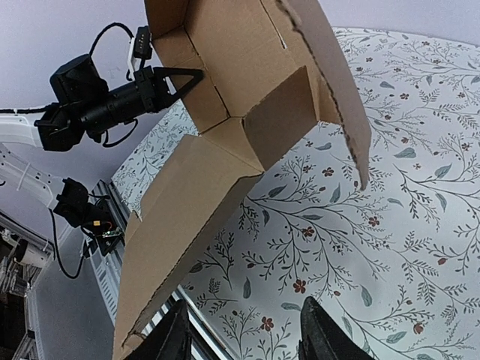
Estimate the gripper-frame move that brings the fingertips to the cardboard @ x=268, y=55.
Right: 2.3 centimetres, then up: 9.8 centimetres, then forward: 16.3 centimetres
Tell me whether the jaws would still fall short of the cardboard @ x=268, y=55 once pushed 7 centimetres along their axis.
Yes
